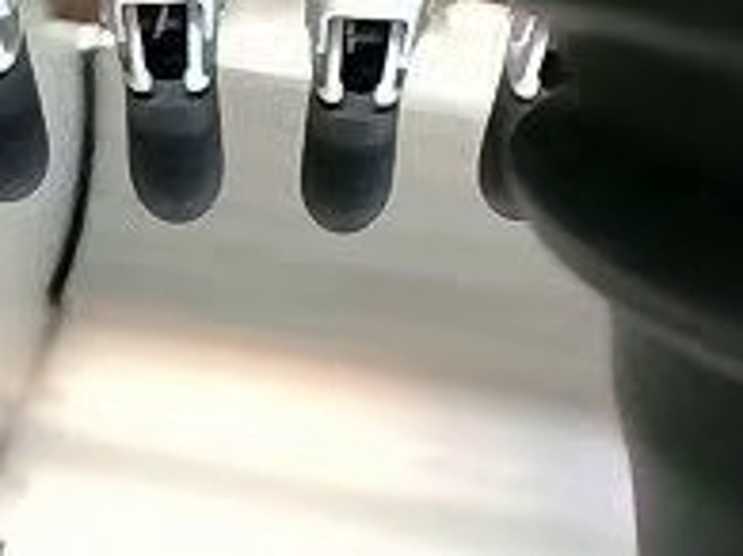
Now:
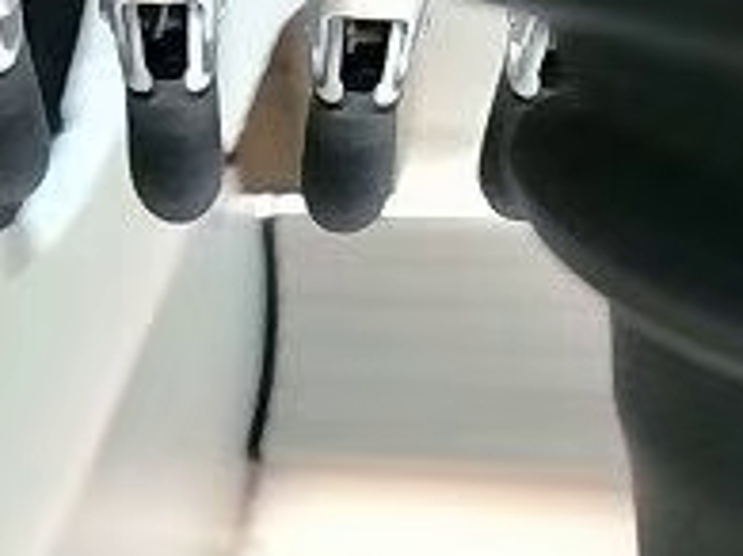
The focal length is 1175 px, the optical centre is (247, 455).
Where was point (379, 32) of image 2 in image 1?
on the gripper
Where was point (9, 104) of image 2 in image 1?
on the gripper
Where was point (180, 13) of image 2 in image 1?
on the gripper
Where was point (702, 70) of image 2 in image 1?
on the gripper
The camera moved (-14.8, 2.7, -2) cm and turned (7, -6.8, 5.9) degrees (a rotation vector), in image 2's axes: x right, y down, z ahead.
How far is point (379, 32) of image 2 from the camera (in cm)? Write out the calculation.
Match in image 1: it moves with the camera, so can't triangulate
Estimated depth ≈ 13.8 cm
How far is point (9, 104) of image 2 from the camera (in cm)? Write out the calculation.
Match in image 1: it moves with the camera, so can't triangulate
Estimated depth ≈ 15.4 cm
